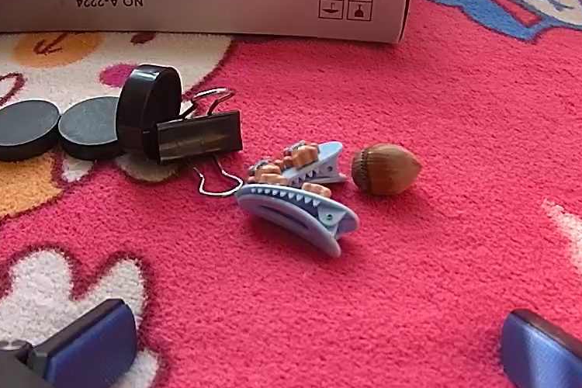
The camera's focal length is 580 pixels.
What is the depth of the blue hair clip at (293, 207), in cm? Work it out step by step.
True size ≈ 3.5 cm
Edge pixels: (248, 184), (344, 233)
Size in pixels = √((344 - 248)² + (233 - 184)²) = 108 px
Depth = focal length × true size / size in pixels = 580 × 3.5 / 108 = 18.8 cm
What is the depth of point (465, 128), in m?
0.23
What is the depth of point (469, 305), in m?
0.16
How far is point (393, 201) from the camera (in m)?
0.20
